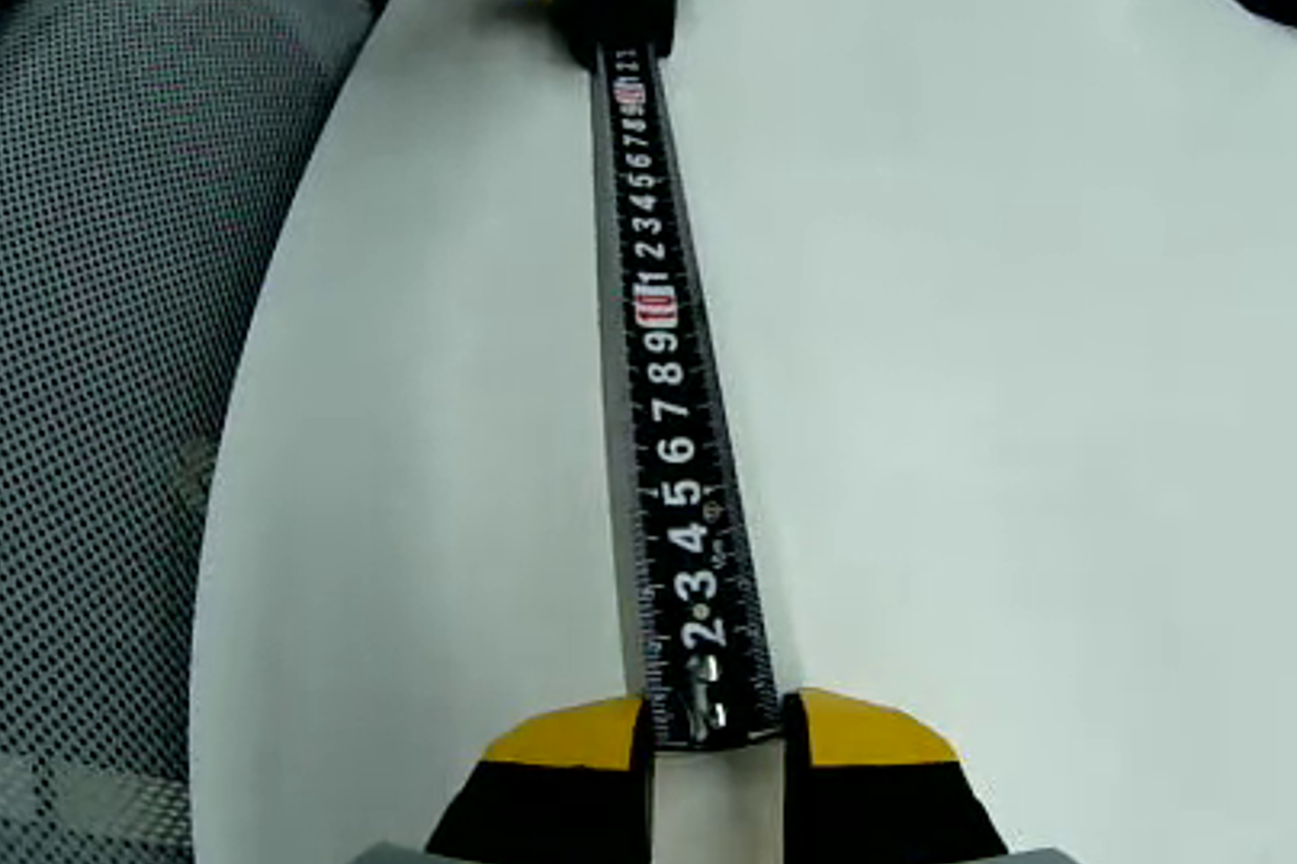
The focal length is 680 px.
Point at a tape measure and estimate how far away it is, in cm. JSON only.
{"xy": [707, 682], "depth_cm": 11.5}
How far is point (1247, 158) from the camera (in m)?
0.22
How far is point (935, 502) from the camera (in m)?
0.15
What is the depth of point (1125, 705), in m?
0.12
